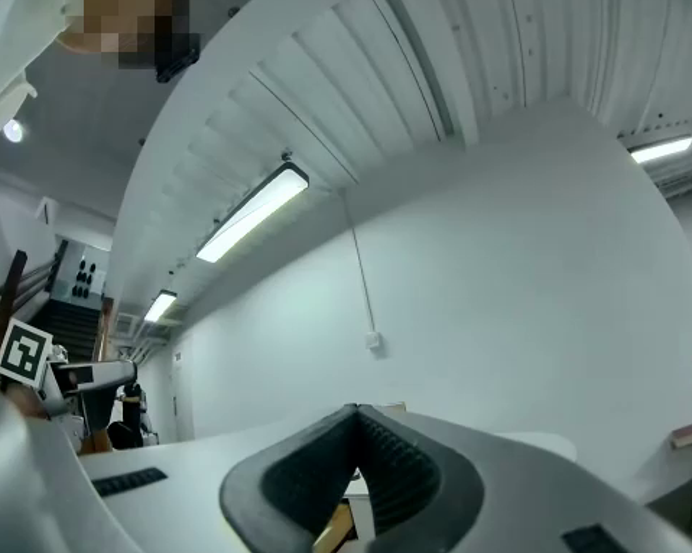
the spot at pixel (x=276, y=331) depth (from camera) = 1.78 m
the spot at pixel (x=305, y=149) depth (from camera) = 1.43 m
the spot at pixel (x=279, y=393) depth (from camera) = 1.56 m
the spot at pixel (x=178, y=277) depth (from camera) = 2.52 m
